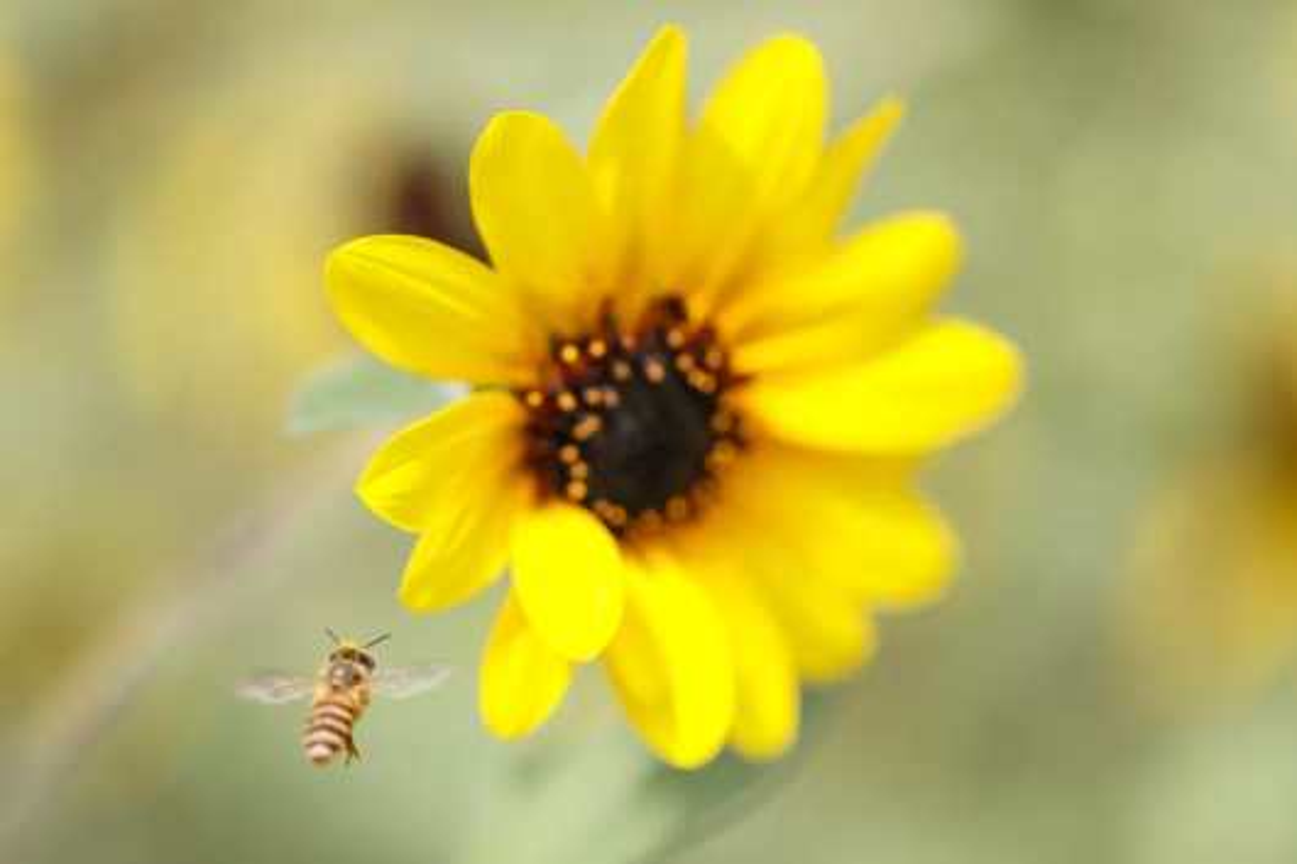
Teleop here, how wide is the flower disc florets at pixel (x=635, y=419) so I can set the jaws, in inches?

about 0.8 in

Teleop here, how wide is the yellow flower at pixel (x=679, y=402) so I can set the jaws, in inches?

about 2.6 in

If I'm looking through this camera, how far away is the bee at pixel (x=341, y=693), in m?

about 0.163 m

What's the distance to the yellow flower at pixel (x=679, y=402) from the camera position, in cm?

about 19.6 cm

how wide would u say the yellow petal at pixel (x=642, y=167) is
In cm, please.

about 0.8 cm

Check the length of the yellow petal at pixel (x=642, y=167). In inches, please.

about 1.0 in

